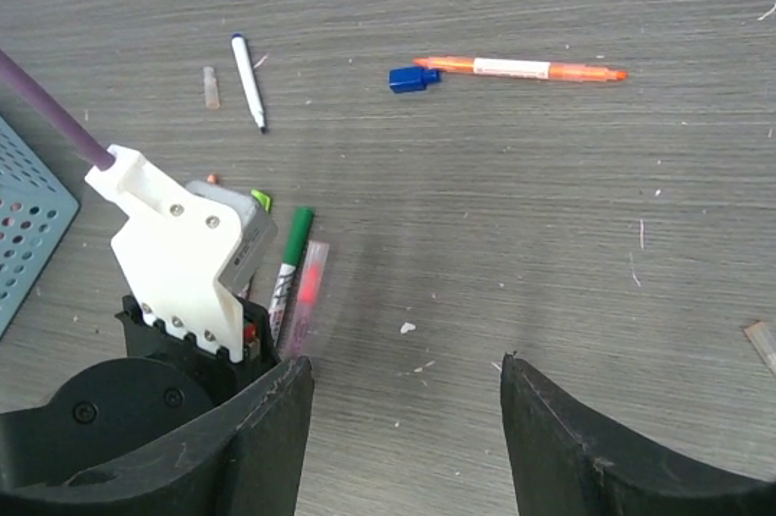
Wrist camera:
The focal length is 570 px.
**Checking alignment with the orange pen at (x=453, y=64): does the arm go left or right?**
Right.

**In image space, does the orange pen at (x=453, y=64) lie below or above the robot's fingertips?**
Above.

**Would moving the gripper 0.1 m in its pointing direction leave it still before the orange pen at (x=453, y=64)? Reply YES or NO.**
YES.

